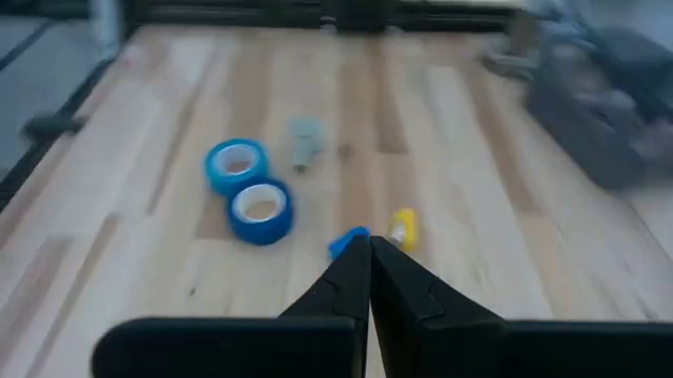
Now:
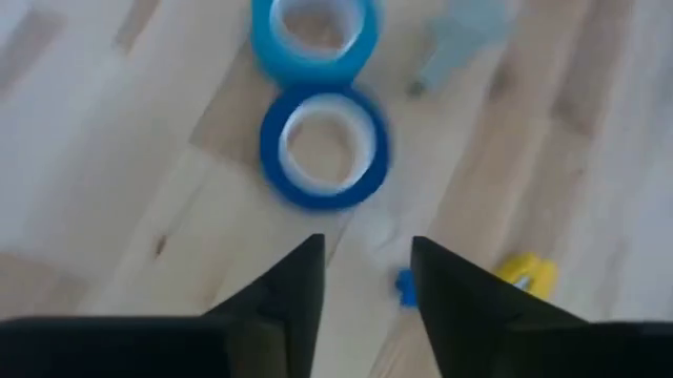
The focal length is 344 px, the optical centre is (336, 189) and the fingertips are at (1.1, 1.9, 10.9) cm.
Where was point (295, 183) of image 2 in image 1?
[250, 222]
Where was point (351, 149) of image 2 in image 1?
[273, 201]
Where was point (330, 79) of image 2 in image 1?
[251, 178]
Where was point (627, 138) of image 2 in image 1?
[428, 144]
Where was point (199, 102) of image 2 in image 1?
[192, 221]
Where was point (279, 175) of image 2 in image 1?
[240, 223]
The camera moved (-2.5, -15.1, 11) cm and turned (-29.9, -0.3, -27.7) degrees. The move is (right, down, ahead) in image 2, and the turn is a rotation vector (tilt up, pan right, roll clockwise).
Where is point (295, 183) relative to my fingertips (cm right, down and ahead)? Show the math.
Match in image 1: (250, 222)
Lens distortion: small
With the camera's turn undone = (250, 222) rotated by (29.9, 0.3, 27.7) degrees = (282, -11)
Disparity in y = -11 − 183 = -194 px
Pixels from centre = -11 − 189 = -200 px
Depth = (focal length × move down − pixels from centre × move ahead) / disparity = (344 × (-15.1) − (-200) × 11) / (-194) = (-5194.4 − (-2200)) / (-194) = -2994.4 / (-194) = 15.4 cm
Right of the camera = (x − centre x) × depth / focal length = (295 − 336) × 15.4 / 344 = -1.8 cm
Down from the camera = (y − centre y) × depth / focal length = (183 − 189) × 15.4 / 344 = -0.3 cm
From the fingertips = (right, down, depth) − fingertips = (-1.8, -0.3, 15.4) − (1.1, 1.9, 10.9) = (-2.9, -2.2, 4.5) cm
Would closing now pinch that exact spot? no
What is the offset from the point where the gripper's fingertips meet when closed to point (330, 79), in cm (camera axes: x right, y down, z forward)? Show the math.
Match in image 1: (251, 178)
Lens distortion: small
With the camera's turn undone = (251, 178) rotated by (29.9, 0.3, 27.7) degrees = (303, -66)
Disparity in y = -66 − 79 = -145 px
Pixels from centre = -66 − 189 = -255 px
Depth = (focal length × move down − pixels from centre × move ahead) / disparity = (344 × (-15.1) − (-255) × 11) / (-145) = (-5194.4 − (-2805)) / (-145) = -2389.4 / (-145) = 16.5 cm
Right of the camera = (x − centre x) × depth / focal length = (330 − 336) × 16.5 / 344 = -0.3 cm
Down from the camera = (y − centre y) × depth / focal length = (79 − 189) × 16.5 / 344 = -5.3 cm
From the fingertips = (right, down, depth) − fingertips = (-0.3, -5.3, 16.5) − (1.1, 1.9, 10.9) = (-1.4, -7.2, 5.6) cm
Would closing now pinch that exact spot? no
